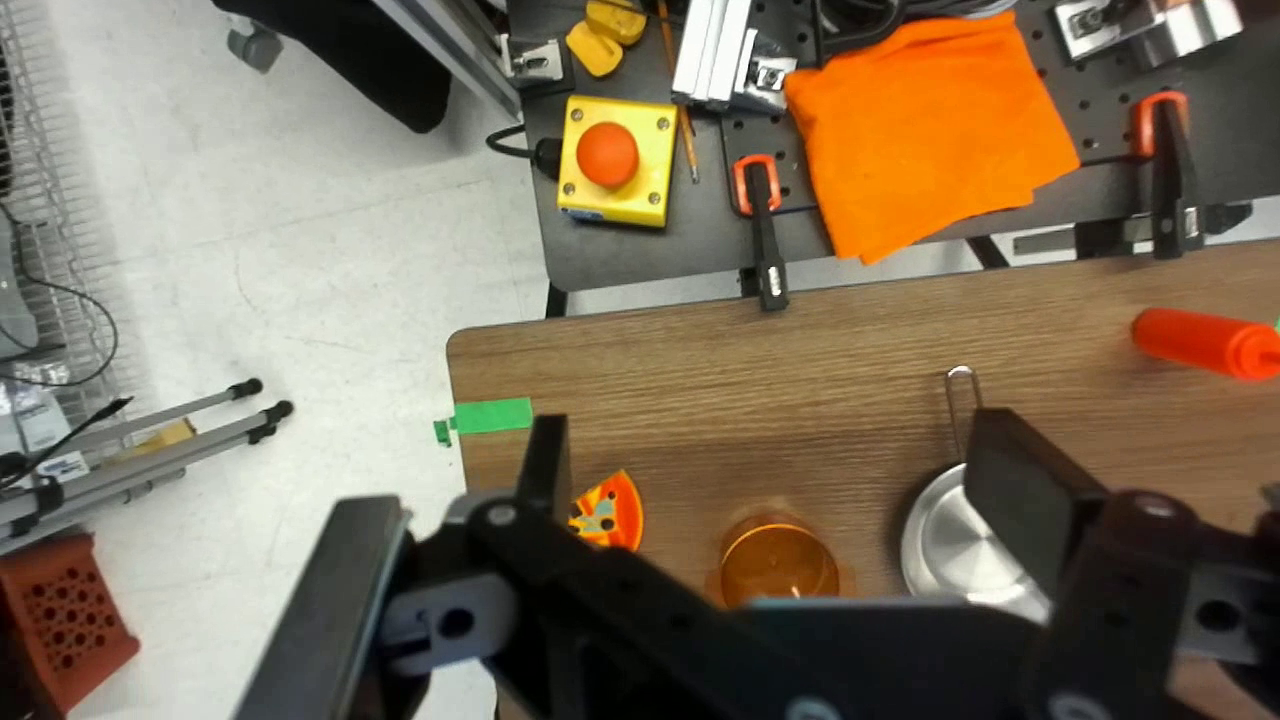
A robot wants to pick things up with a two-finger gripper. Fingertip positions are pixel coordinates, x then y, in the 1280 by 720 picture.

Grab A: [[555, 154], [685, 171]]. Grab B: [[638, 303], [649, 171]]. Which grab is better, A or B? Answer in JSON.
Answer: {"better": "A", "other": "finger_hits_object"}

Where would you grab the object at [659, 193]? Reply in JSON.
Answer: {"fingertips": [[555, 157], [685, 172]]}

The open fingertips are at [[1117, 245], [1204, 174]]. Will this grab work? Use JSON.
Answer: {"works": true}

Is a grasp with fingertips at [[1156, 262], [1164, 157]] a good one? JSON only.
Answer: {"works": false, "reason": "slips"}

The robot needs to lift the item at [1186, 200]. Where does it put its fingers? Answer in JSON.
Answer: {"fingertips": [[1120, 193], [1206, 186]]}

